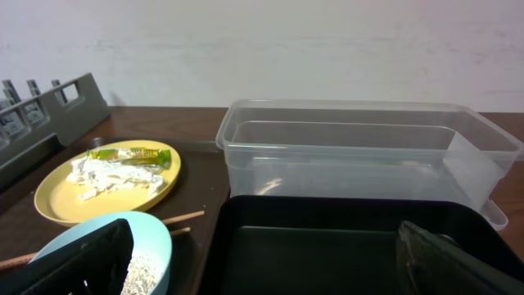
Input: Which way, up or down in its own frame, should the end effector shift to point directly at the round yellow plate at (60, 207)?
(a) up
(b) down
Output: (b)
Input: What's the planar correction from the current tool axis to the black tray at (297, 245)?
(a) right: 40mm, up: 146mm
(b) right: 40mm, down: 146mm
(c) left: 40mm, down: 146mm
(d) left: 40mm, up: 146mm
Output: (b)
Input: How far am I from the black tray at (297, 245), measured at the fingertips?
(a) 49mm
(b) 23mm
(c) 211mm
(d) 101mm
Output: (c)
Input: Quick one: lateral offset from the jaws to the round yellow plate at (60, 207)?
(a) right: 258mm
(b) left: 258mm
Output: (b)
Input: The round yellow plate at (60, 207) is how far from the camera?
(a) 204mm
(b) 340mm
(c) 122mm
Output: (b)
